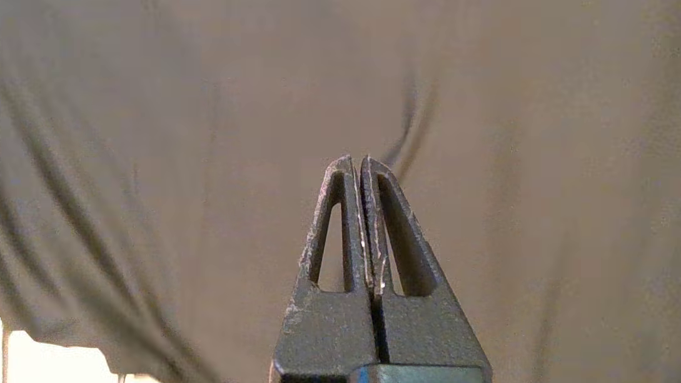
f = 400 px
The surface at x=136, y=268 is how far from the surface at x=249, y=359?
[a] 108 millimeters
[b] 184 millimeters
[a] 108 millimeters
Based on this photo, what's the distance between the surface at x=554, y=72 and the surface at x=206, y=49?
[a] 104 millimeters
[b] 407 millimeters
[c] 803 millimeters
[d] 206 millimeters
[d] 206 millimeters
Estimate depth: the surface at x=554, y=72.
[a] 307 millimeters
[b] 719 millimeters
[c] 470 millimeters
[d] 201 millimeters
[d] 201 millimeters
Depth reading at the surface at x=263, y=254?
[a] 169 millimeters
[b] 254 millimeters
[b] 254 millimeters
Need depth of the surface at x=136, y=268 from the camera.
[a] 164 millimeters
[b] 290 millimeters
[b] 290 millimeters
